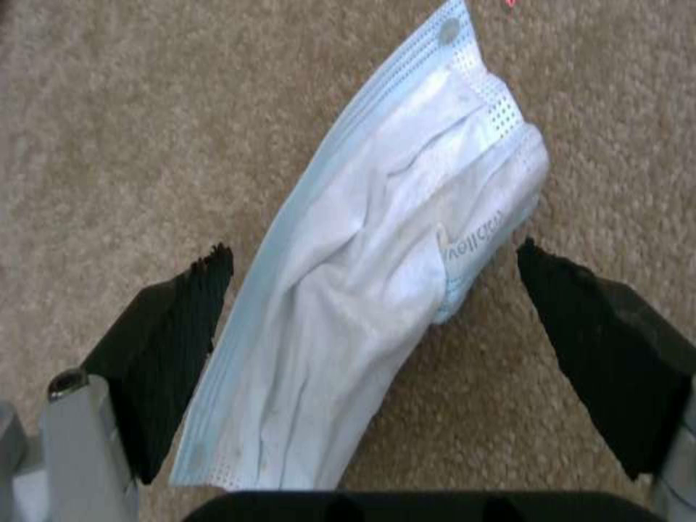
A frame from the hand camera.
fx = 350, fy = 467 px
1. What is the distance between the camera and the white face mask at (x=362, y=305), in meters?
0.118 meters or so.
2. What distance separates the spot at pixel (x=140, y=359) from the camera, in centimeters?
It's about 7.3 centimeters away.
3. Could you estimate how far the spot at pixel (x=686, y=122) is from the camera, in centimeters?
It's roughly 14.1 centimeters from the lens.
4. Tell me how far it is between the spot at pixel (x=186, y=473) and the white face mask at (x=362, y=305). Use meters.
That's roughly 0.072 meters.
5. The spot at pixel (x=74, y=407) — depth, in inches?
Around 2.4 inches.
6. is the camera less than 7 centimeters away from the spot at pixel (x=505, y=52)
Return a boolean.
False
